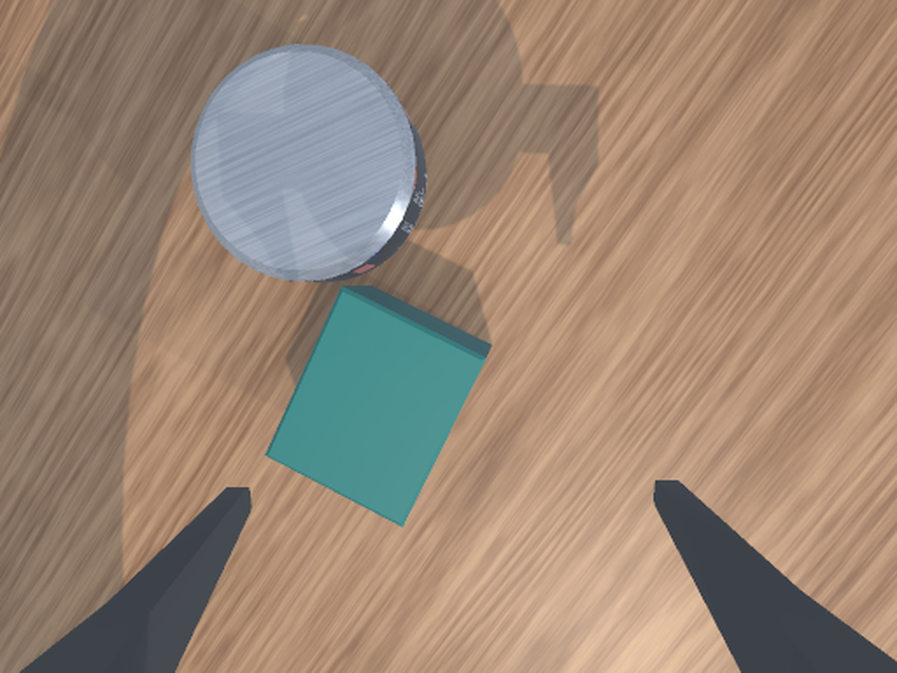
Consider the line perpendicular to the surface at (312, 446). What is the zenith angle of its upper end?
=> 0°.
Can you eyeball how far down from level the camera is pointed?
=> 82°.
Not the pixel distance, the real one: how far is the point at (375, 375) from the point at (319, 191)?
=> 0.069 m.
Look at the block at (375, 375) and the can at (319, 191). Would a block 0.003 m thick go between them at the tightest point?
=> Yes.
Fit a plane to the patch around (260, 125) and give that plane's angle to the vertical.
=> 90°.
